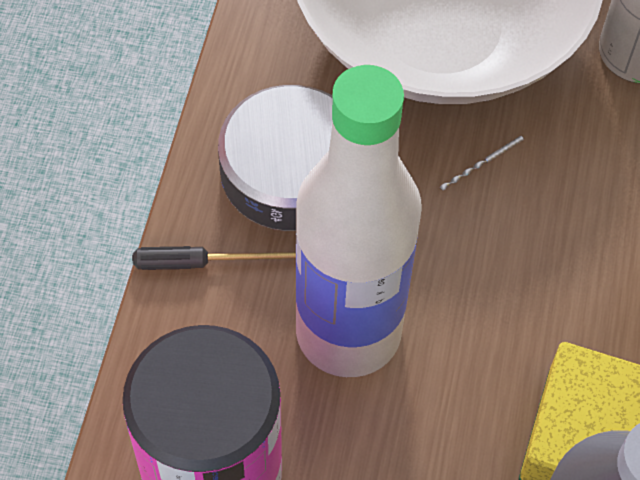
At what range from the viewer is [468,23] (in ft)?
2.935

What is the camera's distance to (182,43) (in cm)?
205.5

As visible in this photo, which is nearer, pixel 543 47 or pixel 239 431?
pixel 239 431

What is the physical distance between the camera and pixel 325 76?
87.8 cm

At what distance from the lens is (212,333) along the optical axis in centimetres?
66.9

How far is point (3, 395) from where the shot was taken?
178.2 cm

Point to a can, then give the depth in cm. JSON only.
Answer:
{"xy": [273, 151], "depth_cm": 80.9}

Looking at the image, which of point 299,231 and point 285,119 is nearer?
point 299,231

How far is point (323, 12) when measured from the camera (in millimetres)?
867

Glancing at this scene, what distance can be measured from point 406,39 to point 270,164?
0.144 m

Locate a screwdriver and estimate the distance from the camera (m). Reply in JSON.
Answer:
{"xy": [190, 257], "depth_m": 0.800}

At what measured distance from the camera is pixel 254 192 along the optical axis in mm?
797

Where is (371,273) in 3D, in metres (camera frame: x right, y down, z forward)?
(0.025, 0.016, 0.672)

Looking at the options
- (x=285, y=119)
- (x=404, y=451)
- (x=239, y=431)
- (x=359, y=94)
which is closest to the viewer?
(x=359, y=94)

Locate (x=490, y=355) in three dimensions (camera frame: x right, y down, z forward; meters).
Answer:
(0.096, 0.065, 0.787)

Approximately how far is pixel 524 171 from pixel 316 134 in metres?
0.131

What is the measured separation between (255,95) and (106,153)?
1.163m

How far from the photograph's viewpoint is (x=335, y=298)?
697 mm

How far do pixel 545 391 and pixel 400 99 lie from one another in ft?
0.740
